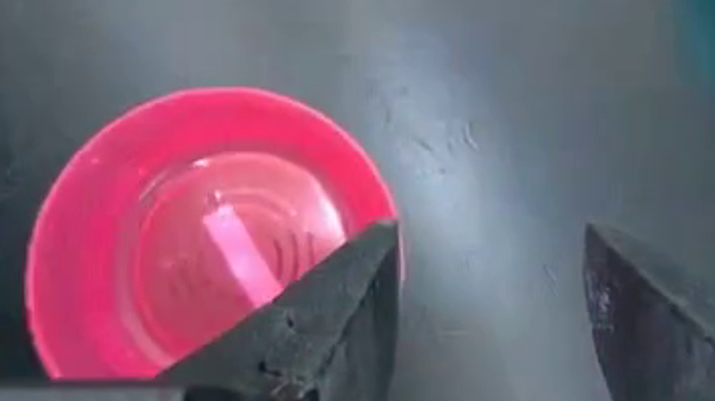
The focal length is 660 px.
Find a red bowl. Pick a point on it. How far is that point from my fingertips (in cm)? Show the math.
Where the fingertips would meet: pixel (495, 247), depth ~ 11.0 cm
Red bowl: pixel (216, 190), depth ~ 25.1 cm
Forward = object depth - fingertip depth = 25.1 - 11.0 = 14.1 cm
Right of the fingertips ~ -9.4 cm
Down from the fingertips ~ 0.3 cm
Total distance = sqrt(forward**2 + right**2 + down**2) = sqrt(14.1**2 + (-9.4)**2 + 0.3**2) = 16.9 cm
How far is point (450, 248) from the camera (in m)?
0.262
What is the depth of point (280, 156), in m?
0.254
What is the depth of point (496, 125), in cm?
27.4
